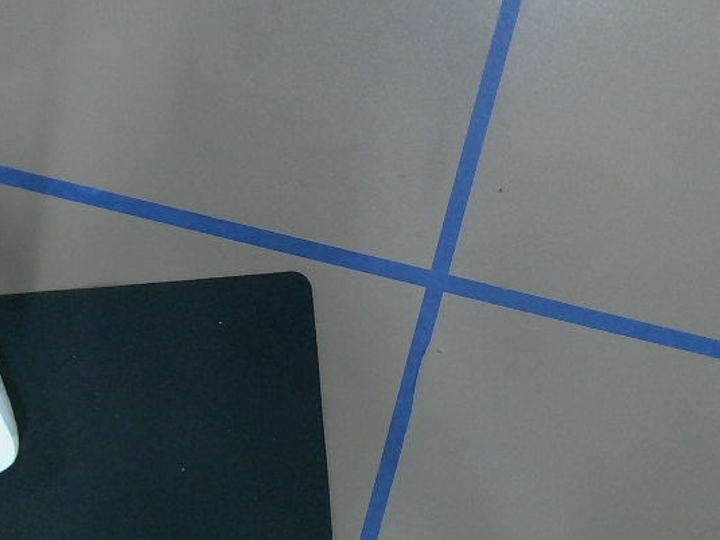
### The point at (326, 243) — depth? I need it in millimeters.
Approximately 349 millimeters

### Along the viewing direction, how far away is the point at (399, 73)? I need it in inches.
Approximately 13.4 inches

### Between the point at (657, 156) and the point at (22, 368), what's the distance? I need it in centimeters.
Approximately 37.8 centimeters

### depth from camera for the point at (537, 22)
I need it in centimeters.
Approximately 33.9 centimeters

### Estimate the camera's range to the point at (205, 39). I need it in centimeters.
Approximately 34.1 centimeters

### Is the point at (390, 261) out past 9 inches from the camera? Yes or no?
Yes

